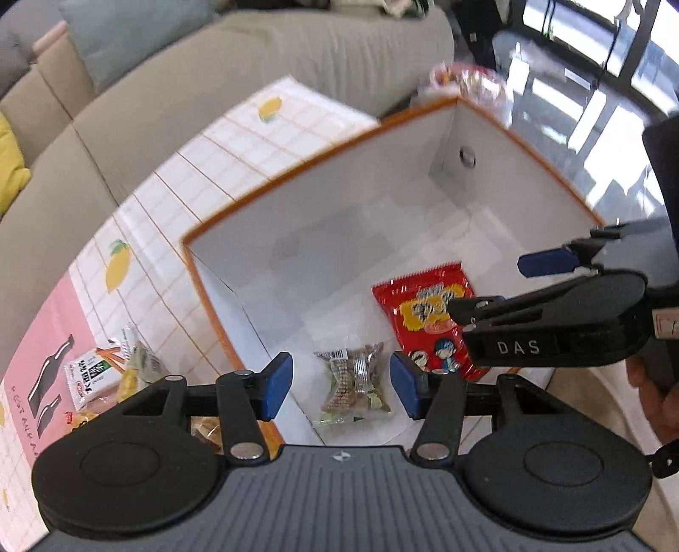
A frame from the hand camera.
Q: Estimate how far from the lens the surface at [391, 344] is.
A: 28.5 cm
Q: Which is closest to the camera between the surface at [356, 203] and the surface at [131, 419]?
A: The surface at [131, 419]
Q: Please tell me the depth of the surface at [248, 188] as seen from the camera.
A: 38.0 cm
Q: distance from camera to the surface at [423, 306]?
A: 27.3 cm
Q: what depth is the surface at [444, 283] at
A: 28.1 cm
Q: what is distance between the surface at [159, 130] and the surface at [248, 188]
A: 28.3 cm
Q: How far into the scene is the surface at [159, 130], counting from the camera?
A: 46.4 cm
